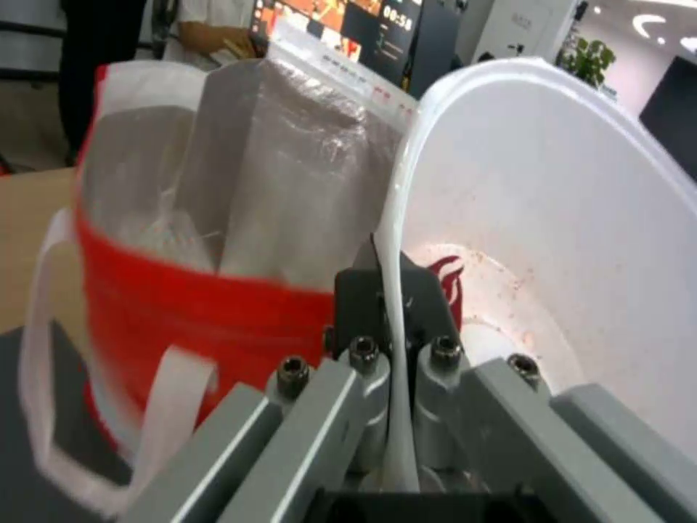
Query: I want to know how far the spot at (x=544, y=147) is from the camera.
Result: About 20.8 centimetres.
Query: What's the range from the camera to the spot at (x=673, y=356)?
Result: About 19.9 centimetres.
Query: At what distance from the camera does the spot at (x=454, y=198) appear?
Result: About 21.8 centimetres.
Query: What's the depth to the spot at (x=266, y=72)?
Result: About 37.4 centimetres.
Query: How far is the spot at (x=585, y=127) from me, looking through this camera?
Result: About 20.0 centimetres.
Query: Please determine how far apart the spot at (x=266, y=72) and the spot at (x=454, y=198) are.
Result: About 24.9 centimetres.
